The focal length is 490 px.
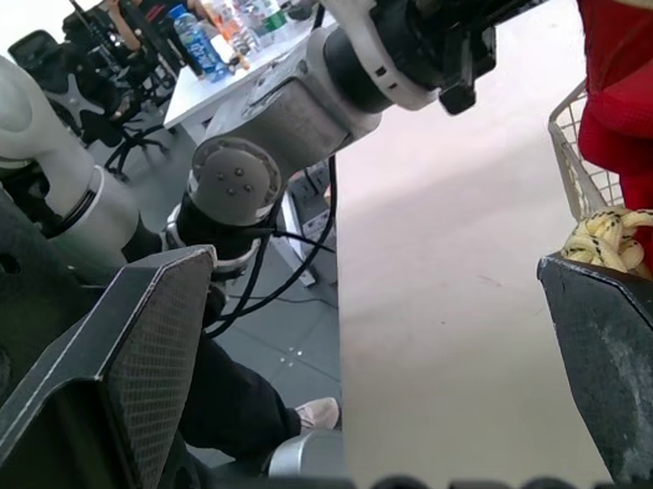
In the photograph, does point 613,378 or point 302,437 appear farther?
point 302,437

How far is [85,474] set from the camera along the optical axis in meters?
0.061

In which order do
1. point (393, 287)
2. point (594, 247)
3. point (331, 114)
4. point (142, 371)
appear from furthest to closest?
point (393, 287) → point (331, 114) → point (594, 247) → point (142, 371)

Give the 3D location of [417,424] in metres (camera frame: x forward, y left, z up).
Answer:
(0.284, -0.053, -0.106)

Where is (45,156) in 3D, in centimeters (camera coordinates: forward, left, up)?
(25.9, 14.7, 4.6)

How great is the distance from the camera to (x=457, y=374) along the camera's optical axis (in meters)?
0.293

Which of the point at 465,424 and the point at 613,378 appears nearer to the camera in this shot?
the point at 613,378

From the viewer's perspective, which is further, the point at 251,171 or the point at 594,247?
the point at 251,171

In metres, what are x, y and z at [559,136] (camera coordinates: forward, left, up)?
(0.225, -0.110, 0.051)

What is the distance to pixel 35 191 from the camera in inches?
10.22

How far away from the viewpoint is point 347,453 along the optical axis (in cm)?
29.6

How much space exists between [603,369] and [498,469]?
0.194 meters

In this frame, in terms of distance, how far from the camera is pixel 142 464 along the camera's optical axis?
0.224ft

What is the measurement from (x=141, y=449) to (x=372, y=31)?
0.624 ft

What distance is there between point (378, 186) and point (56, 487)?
1.430 ft

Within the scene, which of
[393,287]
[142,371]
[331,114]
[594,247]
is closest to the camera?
[142,371]

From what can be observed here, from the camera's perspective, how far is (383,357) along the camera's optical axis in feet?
1.089

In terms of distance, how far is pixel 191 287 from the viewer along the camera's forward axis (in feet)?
0.298

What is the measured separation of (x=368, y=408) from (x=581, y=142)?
215mm

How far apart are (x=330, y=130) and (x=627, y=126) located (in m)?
0.152

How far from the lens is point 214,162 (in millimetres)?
272

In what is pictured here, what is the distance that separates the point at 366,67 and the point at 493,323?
0.582ft

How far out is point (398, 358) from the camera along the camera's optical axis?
0.324 meters
